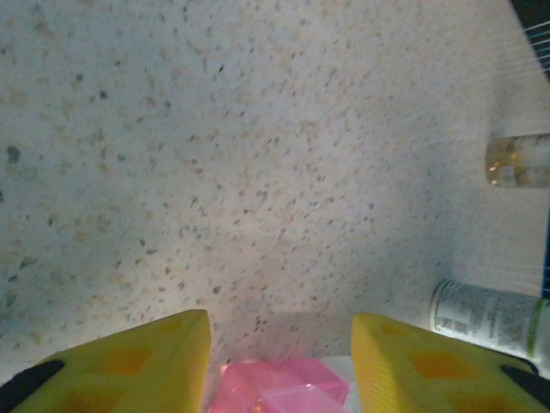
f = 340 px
For the brown vial versus the white bottle in the camera frame, the vertical direction is up.
On the horizontal axis of the image, the gripper is positioned relative to the brown vial on the left.
Sideways direction for the white bottle to reach alignment with the gripper, in image terms: left.
